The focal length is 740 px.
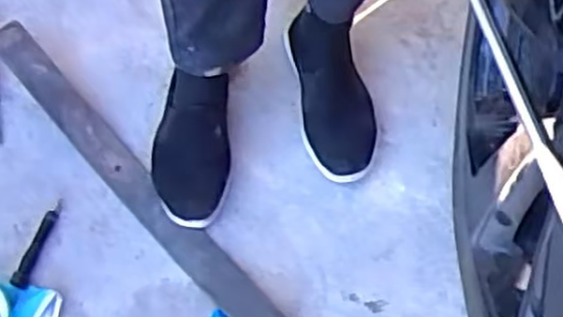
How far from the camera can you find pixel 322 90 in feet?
2.949

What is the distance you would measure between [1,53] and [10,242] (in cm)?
25.8

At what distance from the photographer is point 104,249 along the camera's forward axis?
2.926 feet

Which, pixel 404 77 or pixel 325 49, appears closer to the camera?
pixel 325 49

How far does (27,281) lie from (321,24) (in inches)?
18.50

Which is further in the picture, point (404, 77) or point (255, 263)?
point (404, 77)

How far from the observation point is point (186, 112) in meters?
0.906

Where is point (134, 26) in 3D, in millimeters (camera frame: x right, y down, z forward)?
(-205, -184, 1014)

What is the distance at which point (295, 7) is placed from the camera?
1.040 meters

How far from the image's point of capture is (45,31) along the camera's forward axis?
39.29 inches

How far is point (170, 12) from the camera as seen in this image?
2.636 ft

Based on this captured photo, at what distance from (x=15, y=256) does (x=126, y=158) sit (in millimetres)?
179

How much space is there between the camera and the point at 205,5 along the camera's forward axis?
78.8 centimetres

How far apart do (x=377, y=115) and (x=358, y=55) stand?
8.8cm

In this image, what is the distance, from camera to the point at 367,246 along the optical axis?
90.6 cm

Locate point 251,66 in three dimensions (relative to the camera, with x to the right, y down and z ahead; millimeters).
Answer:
(-41, -125, 994)

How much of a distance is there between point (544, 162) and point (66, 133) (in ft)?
2.137

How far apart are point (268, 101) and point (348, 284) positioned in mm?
262

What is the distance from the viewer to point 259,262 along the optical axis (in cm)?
89.5

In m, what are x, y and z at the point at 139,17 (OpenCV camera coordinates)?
(-0.201, -0.199, 1.025)
